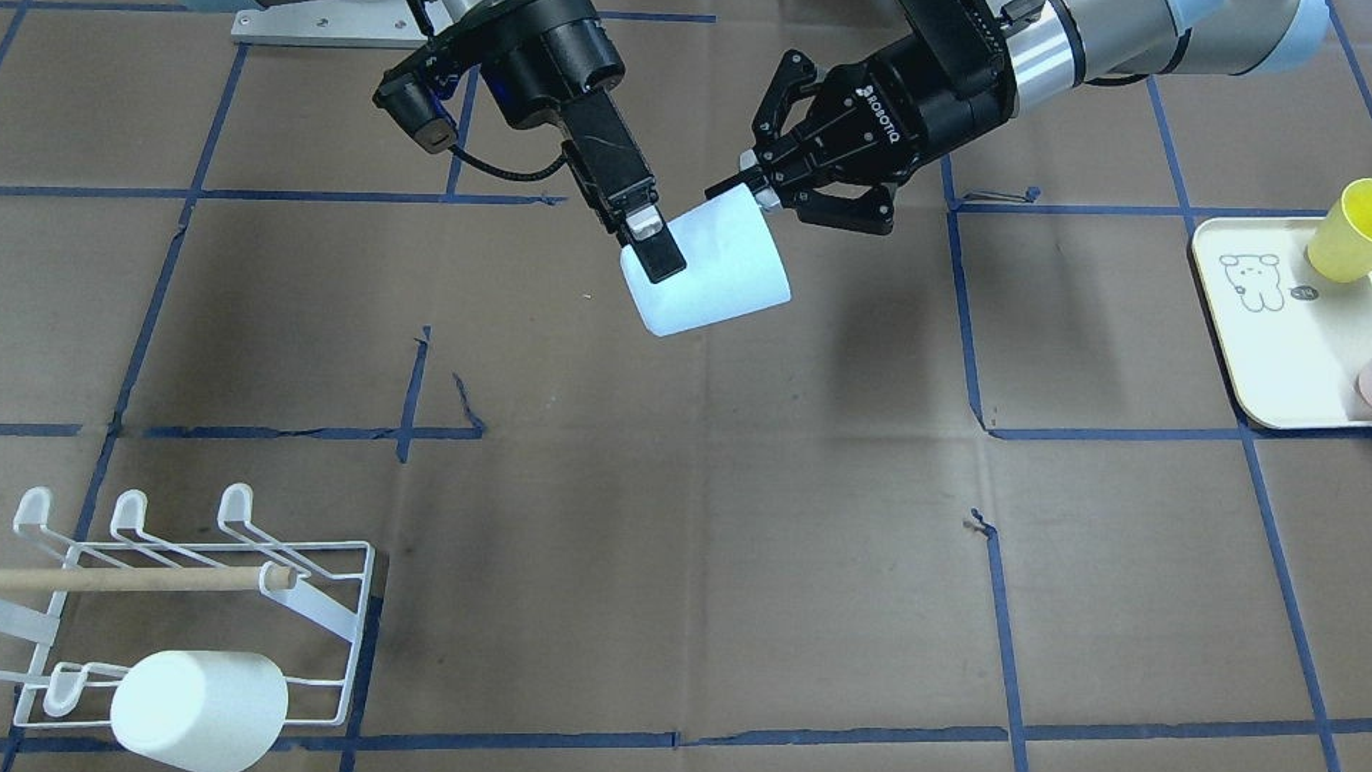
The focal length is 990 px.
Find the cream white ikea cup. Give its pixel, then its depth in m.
(206, 711), 0.589 m
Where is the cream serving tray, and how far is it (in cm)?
(1298, 341), 92.3 cm
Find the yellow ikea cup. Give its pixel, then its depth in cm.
(1371, 221), 94.4 cm
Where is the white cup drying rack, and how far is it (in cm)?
(123, 595), 76.7 cm
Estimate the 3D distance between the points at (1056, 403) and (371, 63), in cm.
77.8
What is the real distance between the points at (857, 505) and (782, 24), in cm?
54.3
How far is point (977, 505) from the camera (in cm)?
82.9
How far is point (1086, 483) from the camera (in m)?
0.847
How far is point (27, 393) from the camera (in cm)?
83.9
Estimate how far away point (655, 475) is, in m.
0.830
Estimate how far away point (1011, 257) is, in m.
0.955
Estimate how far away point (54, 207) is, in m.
0.935
